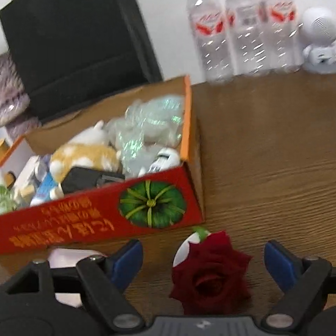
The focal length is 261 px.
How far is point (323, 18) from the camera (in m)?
0.366
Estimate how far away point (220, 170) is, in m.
0.290
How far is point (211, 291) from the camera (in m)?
0.155
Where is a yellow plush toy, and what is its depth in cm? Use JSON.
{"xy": [84, 156], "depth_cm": 28.2}
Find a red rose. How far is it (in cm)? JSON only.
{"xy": [210, 275], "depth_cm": 15.5}
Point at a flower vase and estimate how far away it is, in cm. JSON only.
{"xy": [0, 89], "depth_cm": 39.3}
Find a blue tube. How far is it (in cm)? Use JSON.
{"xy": [46, 188], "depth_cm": 30.6}
